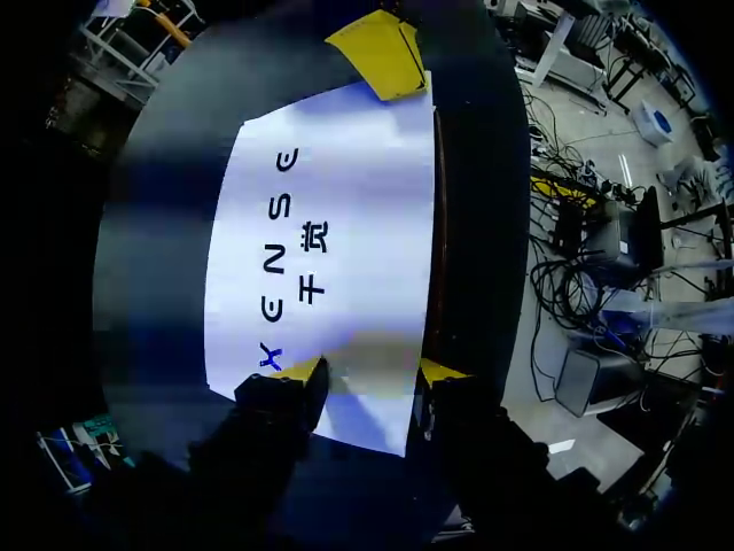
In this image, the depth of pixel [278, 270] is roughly 12 centimetres.
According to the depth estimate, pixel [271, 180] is 13 centimetres from the camera.
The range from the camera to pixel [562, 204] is 74 centimetres.
